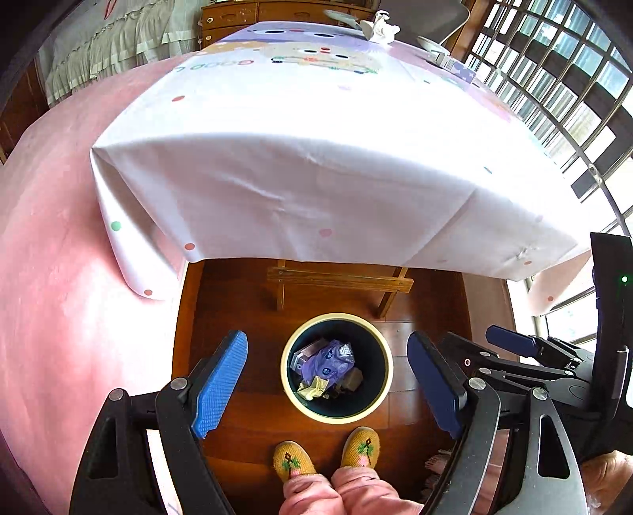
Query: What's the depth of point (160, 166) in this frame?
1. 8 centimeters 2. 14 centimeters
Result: 2
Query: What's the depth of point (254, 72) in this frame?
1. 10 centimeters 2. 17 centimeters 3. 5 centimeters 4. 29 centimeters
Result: 2
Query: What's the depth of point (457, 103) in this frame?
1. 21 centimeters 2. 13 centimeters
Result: 1
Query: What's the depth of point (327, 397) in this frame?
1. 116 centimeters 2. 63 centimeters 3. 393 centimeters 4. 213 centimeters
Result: 2
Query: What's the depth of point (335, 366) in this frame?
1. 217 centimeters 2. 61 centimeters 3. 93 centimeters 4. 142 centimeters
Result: 2
